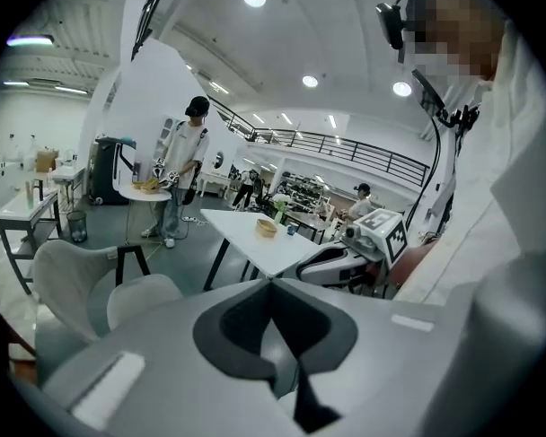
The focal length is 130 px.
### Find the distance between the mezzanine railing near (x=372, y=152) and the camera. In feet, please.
12.8ft

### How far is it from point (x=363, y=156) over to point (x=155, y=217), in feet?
19.2ft

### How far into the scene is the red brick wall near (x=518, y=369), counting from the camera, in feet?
not in frame

